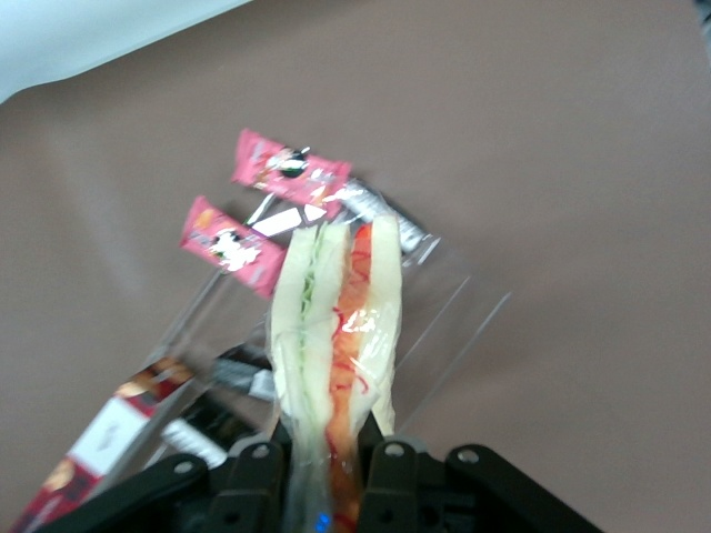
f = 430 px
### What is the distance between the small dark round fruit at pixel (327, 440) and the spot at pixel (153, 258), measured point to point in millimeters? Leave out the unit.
not visible

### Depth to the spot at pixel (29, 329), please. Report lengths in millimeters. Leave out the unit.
524

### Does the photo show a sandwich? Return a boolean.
true

